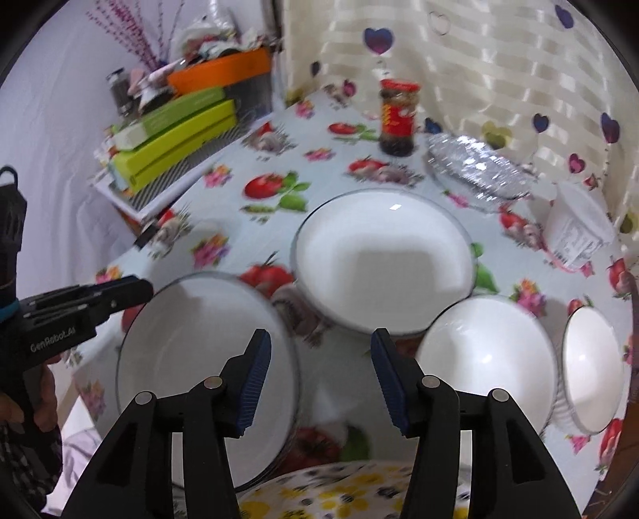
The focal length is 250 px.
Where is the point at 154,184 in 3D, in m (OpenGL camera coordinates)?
(-0.321, 0.169, -0.379)

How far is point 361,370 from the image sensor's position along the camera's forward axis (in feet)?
0.61

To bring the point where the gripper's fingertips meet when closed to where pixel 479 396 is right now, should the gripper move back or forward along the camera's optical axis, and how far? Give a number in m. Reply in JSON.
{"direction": "back", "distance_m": 0.066}

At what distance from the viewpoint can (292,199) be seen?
0.32 metres

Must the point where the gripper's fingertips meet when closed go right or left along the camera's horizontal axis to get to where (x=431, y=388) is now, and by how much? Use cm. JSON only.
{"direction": "right", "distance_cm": 3.6}

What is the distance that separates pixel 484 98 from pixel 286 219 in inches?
17.93

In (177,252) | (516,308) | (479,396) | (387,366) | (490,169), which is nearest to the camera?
(479,396)

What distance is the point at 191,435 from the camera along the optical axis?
0.168 ft

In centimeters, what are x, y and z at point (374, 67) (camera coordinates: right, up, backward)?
(11.6, 42.9, -37.6)

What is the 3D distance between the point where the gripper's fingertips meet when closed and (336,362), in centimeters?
7.4

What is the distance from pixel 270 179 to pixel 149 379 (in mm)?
319

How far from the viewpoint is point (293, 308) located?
22.4 cm

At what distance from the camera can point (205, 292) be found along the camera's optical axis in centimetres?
18.2

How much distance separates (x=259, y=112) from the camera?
0.58 metres

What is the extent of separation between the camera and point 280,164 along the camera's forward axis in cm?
38.6

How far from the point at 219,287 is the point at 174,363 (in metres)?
0.09

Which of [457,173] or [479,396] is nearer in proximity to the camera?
[479,396]

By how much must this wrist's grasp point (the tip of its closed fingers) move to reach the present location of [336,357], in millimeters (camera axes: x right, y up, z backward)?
(14, -34, -64)

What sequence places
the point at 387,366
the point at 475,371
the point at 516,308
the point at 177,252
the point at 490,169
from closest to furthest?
1. the point at 387,366
2. the point at 516,308
3. the point at 475,371
4. the point at 177,252
5. the point at 490,169

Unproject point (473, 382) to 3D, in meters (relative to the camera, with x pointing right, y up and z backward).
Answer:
(0.124, -0.089, -0.154)

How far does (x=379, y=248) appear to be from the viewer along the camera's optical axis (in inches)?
10.10

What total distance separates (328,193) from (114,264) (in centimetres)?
34.4

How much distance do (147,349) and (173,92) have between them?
2.206 ft

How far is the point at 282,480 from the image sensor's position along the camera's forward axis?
0.10m

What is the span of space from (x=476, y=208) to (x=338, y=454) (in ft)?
1.10

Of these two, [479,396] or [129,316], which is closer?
[479,396]

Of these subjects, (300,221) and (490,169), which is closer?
(300,221)
